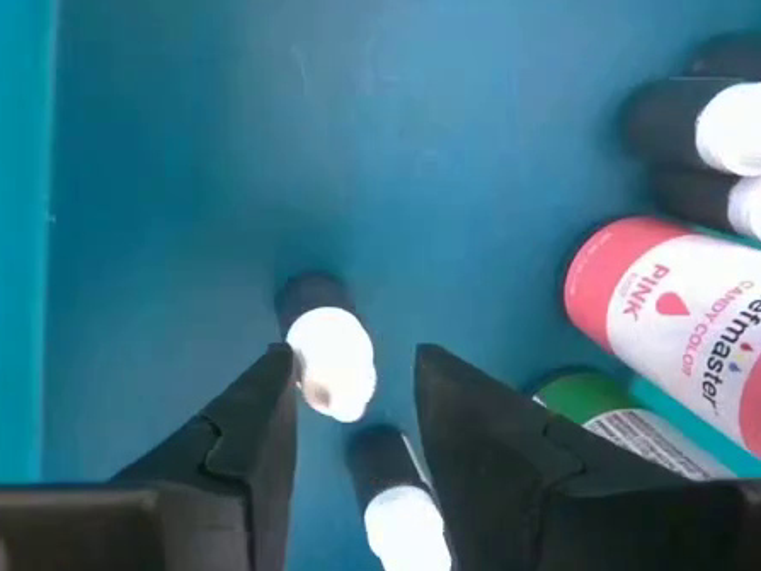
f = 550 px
**Question:** Relative to the TCP, is the pink-labelled bottle at column 710, row 326 off to the right?
**Answer:** Yep

